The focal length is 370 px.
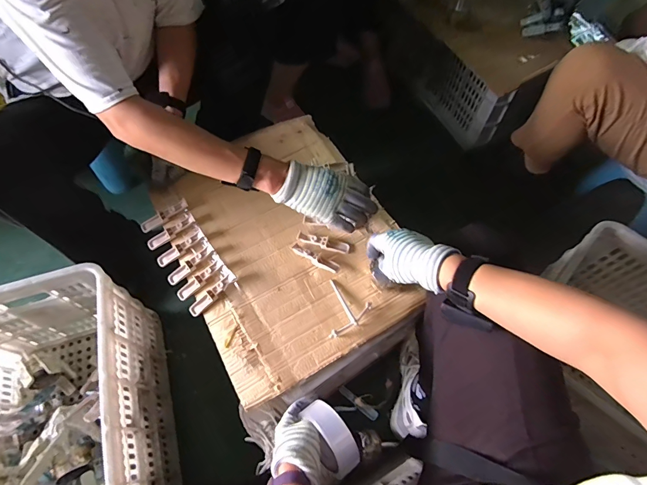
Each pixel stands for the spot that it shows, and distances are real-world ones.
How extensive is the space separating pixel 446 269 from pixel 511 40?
2.848 feet

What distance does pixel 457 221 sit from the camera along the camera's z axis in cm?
117.4

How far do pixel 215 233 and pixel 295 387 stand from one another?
0.324m

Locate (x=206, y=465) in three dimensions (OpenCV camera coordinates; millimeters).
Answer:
(-265, 504, 835)

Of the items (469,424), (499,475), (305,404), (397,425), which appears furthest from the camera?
(397,425)

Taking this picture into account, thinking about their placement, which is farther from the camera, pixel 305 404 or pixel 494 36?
pixel 494 36

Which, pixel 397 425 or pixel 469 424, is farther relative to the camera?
pixel 397 425

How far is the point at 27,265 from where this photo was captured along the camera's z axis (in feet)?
3.518

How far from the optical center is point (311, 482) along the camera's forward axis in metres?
0.459

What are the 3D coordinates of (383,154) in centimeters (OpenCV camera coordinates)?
(19.6, -28.8, 120.3)

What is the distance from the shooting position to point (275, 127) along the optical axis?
0.837m

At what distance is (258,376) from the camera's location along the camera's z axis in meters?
0.598

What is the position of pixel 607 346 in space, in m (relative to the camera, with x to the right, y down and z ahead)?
(0.273, 0.099, 0.354)

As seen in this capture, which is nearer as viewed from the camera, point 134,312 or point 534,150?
point 134,312

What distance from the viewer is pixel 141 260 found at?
0.897 m

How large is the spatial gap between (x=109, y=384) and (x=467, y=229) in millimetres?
1016

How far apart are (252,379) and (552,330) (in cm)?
43.1

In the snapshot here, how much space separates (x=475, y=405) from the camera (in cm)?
52.5

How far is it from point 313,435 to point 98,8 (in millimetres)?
751

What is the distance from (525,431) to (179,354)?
0.754m

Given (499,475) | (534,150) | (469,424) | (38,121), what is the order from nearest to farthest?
(499,475)
(469,424)
(38,121)
(534,150)

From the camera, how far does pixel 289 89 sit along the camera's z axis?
3.756ft

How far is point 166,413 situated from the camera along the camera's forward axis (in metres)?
0.818
